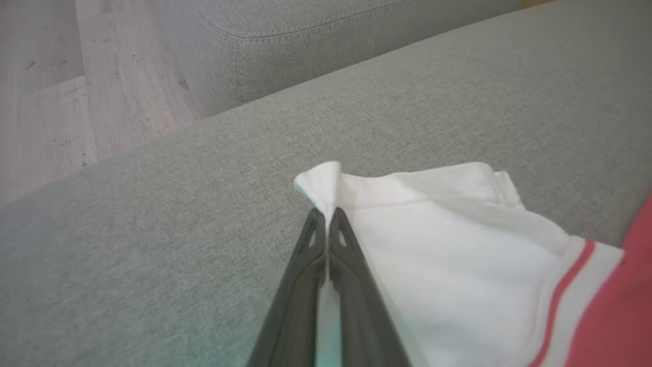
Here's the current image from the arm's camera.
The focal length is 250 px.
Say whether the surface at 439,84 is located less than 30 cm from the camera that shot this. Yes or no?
yes
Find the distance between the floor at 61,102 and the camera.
About 63.1 cm.
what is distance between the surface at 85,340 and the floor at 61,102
Around 87.2 cm, point to point.
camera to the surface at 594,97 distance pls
Maybe 17.0 cm.
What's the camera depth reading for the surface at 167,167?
Looks like 14.3 cm.
